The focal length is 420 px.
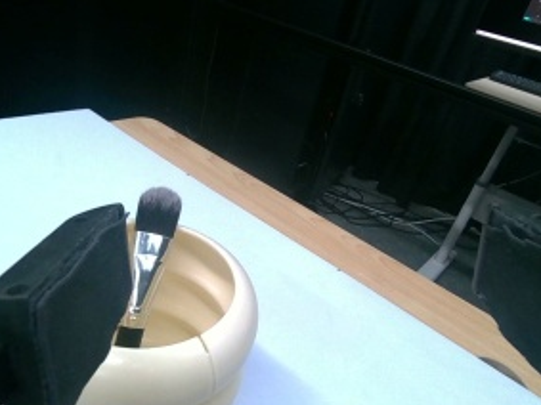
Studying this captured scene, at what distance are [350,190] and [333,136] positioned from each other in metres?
0.699

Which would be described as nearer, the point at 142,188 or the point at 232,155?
the point at 142,188

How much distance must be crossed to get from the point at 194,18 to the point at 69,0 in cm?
43.9

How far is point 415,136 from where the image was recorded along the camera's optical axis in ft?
6.508

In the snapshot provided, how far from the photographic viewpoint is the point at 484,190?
59.29 inches

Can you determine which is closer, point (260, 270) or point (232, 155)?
point (260, 270)

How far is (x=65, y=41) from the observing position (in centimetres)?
103.9

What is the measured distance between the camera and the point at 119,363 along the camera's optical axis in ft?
0.458

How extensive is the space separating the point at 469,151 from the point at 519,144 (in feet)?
1.390

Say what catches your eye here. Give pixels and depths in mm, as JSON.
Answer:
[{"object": "cup", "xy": [186, 348], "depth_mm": 151}, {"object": "brush", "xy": [150, 245], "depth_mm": 202}]

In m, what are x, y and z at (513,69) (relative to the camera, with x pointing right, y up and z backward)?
(0.846, 0.464, -1.444)

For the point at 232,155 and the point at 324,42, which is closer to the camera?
the point at 324,42

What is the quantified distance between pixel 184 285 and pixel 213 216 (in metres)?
0.176

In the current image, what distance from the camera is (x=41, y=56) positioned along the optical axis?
1.005m

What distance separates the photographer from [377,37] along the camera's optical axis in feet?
5.185

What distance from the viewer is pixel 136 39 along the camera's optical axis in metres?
1.227

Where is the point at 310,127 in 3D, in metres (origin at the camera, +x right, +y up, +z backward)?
(0.152, 0.288, -1.578)

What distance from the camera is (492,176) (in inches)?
58.24
